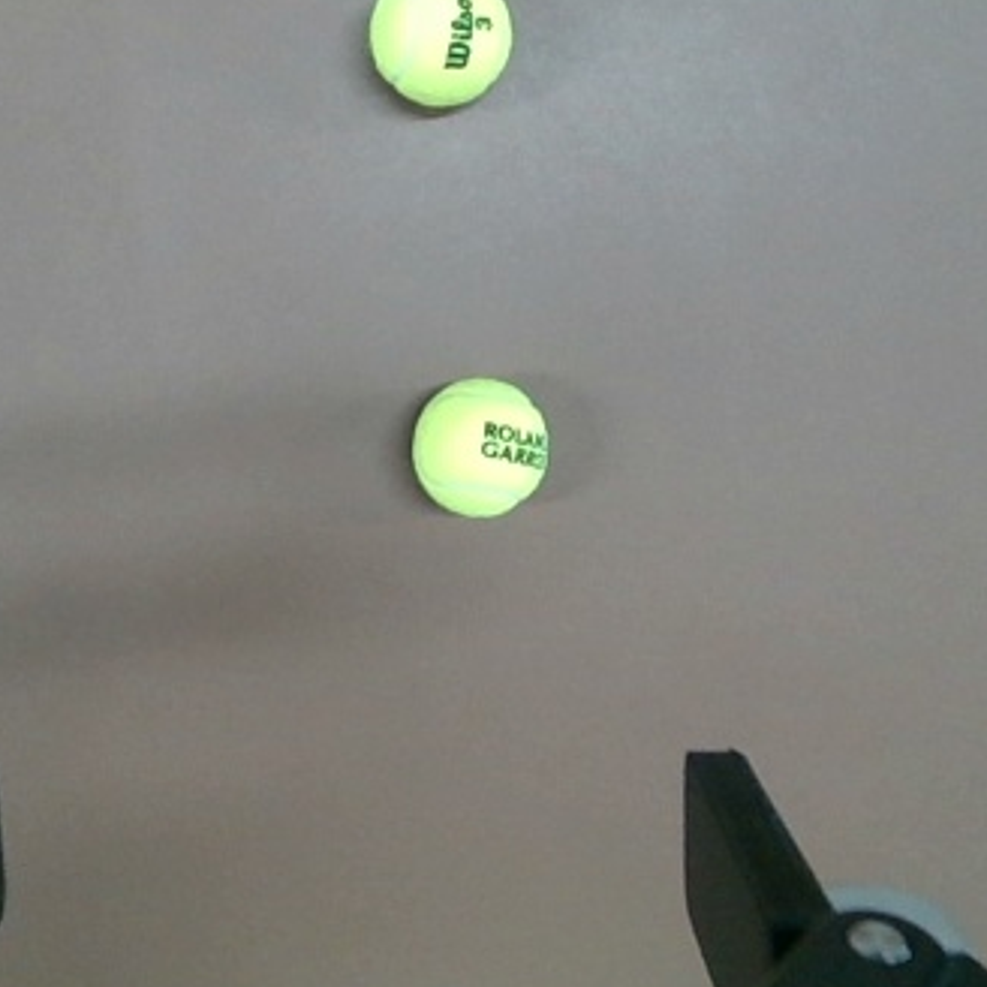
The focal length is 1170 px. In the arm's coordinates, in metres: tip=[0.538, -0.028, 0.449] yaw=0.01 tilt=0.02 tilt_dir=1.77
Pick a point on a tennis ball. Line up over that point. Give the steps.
Tennis ball: at (443, 22)
Going straight down, the gripper lands at: (394, 382)
Gap right in the image ~ 0.027 m
Gap up in the image ~ 0.175 m
Image right, in the arm's axes = (cos(yaw), sin(yaw)) = (cos(0.01), sin(0.01)) = (1.000, 0.010)
Image up, in the arm's axes = (-sin(yaw), cos(yaw)) = (-0.010, 1.000)
Move = gap right * image right + gap up * image up = 0.027 * (1.000, 0.010) + 0.175 * (-0.010, 1.000) = (0.025, 0.175) m
Target = tip + move = (0.538, -0.028) + (0.025, 0.175) = (0.563, 0.147) m
Distance to move = sqrt(0.025**2 + 0.175**2) = 0.177 m
Lined up to begin with (within 0.02 m)? 0.177 >= 0.02, so no
